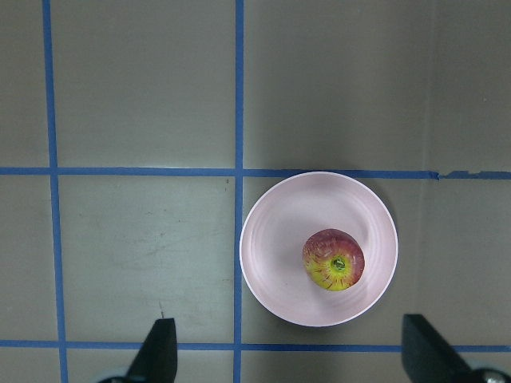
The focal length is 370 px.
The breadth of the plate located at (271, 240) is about 199 mm.
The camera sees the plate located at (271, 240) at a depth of 485 mm.
